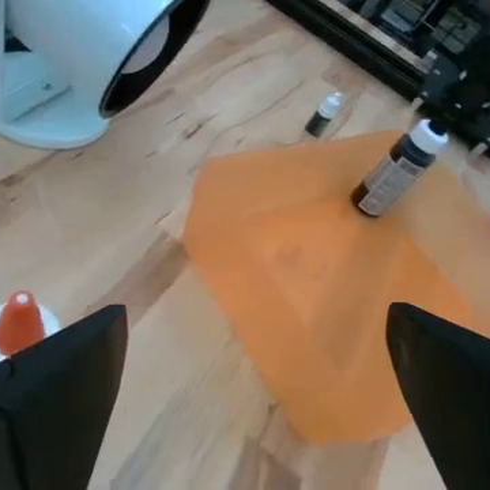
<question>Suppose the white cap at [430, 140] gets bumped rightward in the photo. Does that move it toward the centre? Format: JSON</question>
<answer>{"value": "no"}</answer>
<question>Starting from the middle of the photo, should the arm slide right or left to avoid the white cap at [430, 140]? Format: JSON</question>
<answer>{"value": "left"}</answer>
